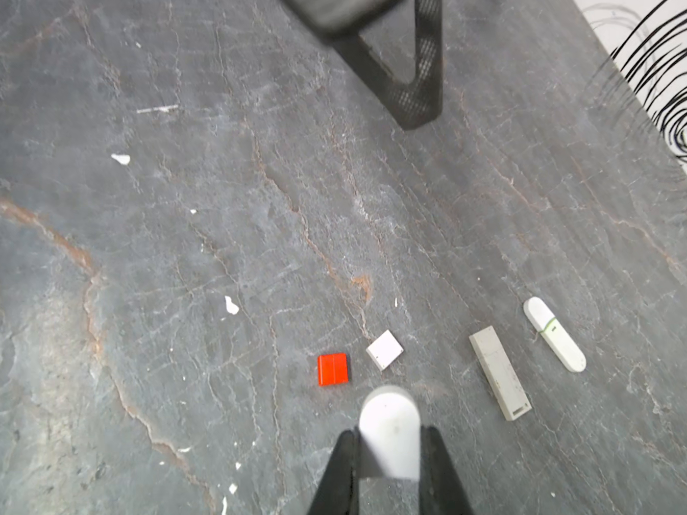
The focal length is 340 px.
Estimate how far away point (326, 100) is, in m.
0.29
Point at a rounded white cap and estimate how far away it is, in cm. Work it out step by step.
Pixel: (390, 422)
Edge pixels: (359, 433), (420, 434)
Size in the image = √((420 − 359)² + (434 − 433)²) = 61 px
Physical size ≈ 1.6 cm
Depth = focal length × physical size ÷ size in the image = 340 × 1.6 ÷ 61 = 8.9 cm
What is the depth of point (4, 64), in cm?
22.3
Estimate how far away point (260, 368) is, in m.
0.20
